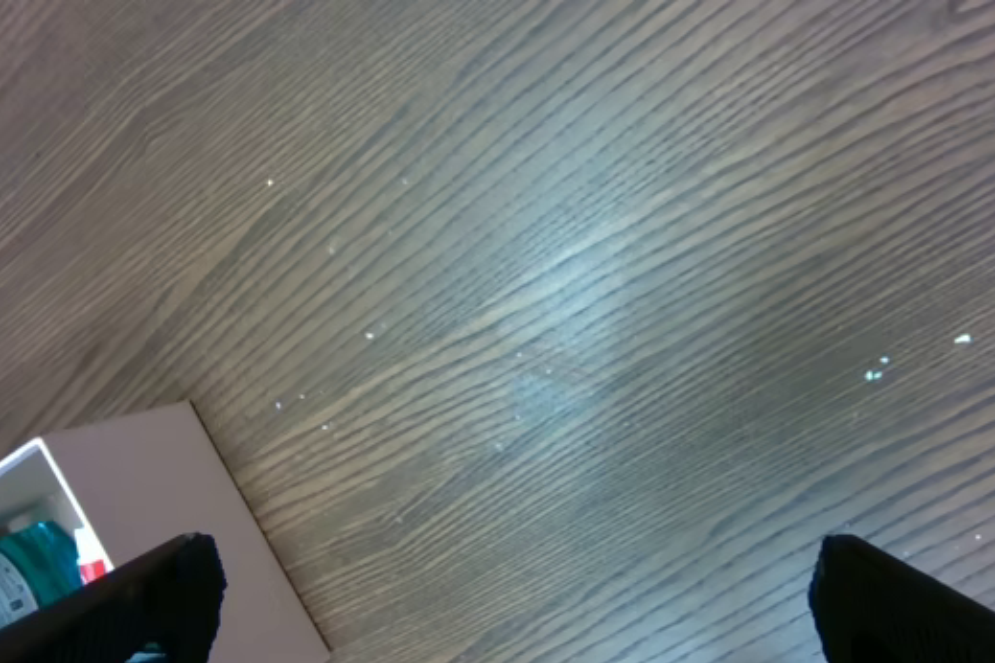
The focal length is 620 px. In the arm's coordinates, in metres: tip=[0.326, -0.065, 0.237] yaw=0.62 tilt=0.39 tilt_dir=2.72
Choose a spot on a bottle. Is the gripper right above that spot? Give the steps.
Bottle: at (22, 575)
Going straight down, the gripper lands at: (604, 365)
Error right in the picture ≈ -0.356 m
Error up in the picture ≈ -0.139 m
Picture right, in the arm's axes = (cos(yaw), sin(yaw)) = (cos(0.62), sin(0.62)) = (0.814, 0.581)
Picture up, in the arm's axes = (-sin(yaw), cos(yaw)) = (-0.581, 0.814)
Move = error right * picture right + error up * picture up = -0.356 * (0.814, 0.581) + (-0.139) * (-0.581, 0.814) = (-0.209, -0.320) m
Goal = tip + move = (0.326, -0.065) + (-0.209, -0.320) = (0.117, -0.385) m
Distance to move = sqrt((-0.209)^2 + (-0.320)^2) = 0.382 m
Lined up (within 0.02 m)? 0.382 >= 0.02, so no
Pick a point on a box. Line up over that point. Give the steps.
Box: at (123, 478)
Going straight down, the gripper lands at: (604, 365)
Error right in the picture ≈ -0.244 m
Error up in the picture ≈ -0.058 m
Picture right, in the arm's axes = (cos(yaw), sin(yaw)) = (cos(0.62), sin(0.62)) = (0.814, 0.581)
Picture up, in the arm's axes = (-sin(yaw), cos(yaw)) = (-0.581, 0.814)
Move = error right * picture right + error up * picture up = -0.244 * (0.814, 0.581) + (-0.058) * (-0.581, 0.814) = (-0.165, -0.189) m
Goal = tip + move = (0.326, -0.065) + (-0.165, -0.189) = (0.161, -0.254) m
Distance to move = sqrt((-0.165)^2 + (-0.189)^2) = 0.251 m
Lined up before moving (within 0.02 m)? 0.251 >= 0.02, so no
